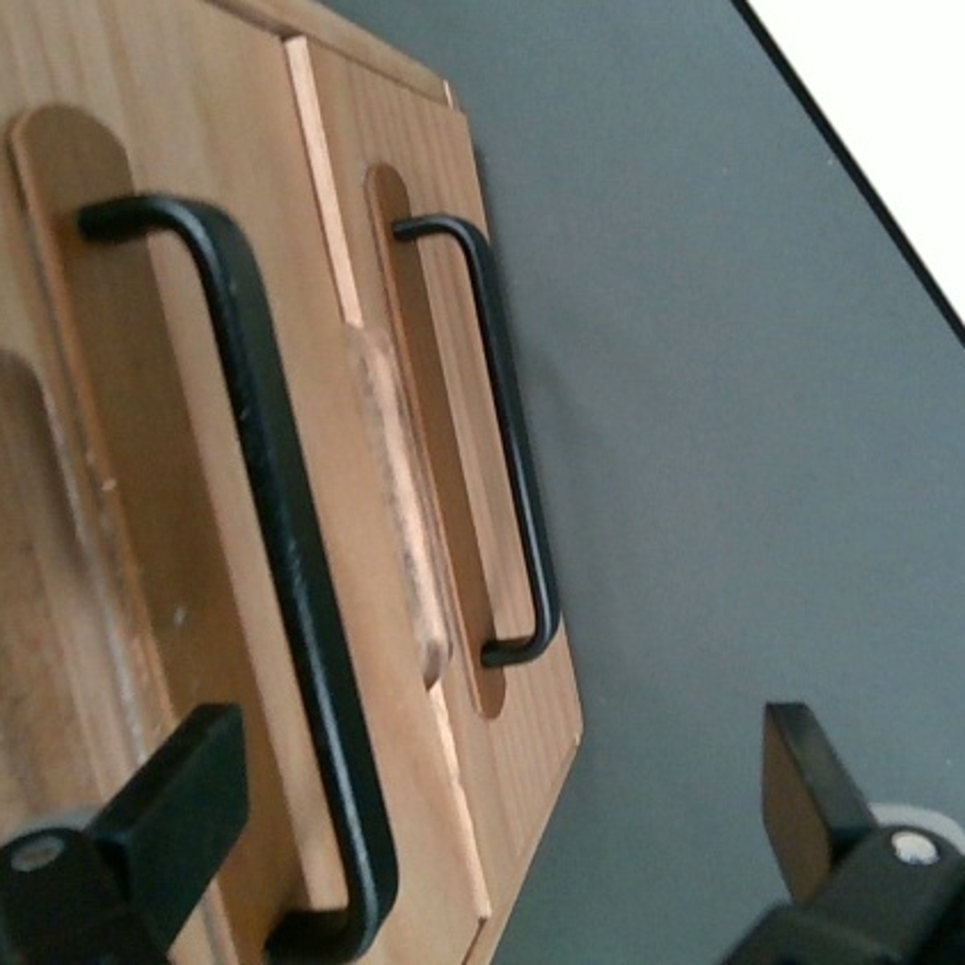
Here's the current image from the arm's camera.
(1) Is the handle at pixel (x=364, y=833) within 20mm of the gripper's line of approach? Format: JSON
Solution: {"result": false}
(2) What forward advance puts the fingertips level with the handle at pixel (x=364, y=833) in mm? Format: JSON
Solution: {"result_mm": 25}
